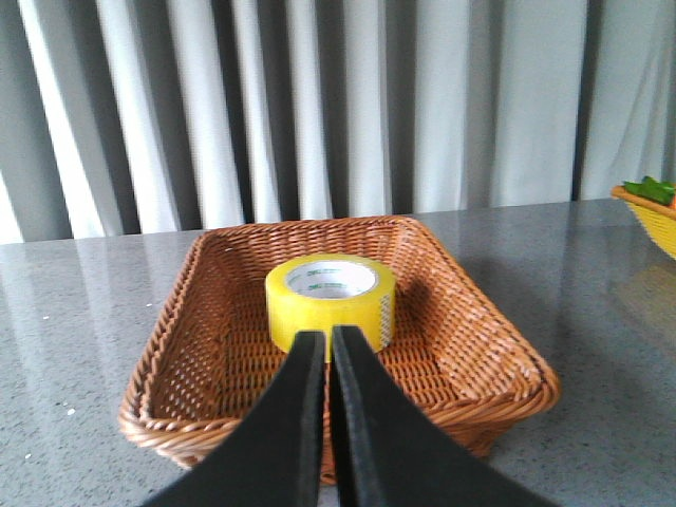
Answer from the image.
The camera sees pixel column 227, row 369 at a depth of 414mm.
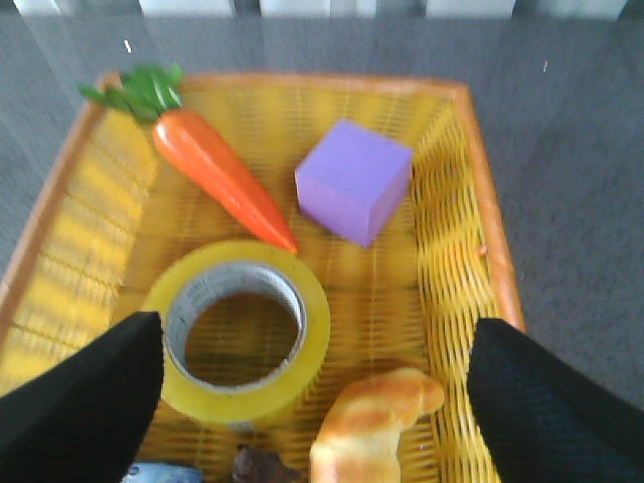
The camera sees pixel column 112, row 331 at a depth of 103mm.
